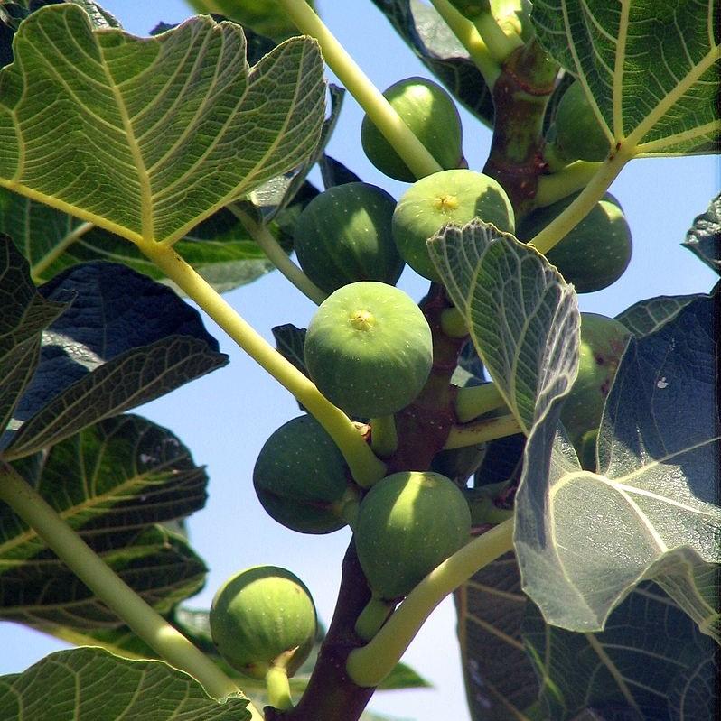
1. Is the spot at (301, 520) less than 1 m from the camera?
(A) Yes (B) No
(A)
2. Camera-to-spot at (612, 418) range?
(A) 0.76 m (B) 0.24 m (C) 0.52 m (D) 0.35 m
(C)
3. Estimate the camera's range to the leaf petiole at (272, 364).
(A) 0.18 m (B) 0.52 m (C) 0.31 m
(B)
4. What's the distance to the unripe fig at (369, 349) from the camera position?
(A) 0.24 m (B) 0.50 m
(B)
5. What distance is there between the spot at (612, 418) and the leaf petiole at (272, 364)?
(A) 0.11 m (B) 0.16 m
(A)
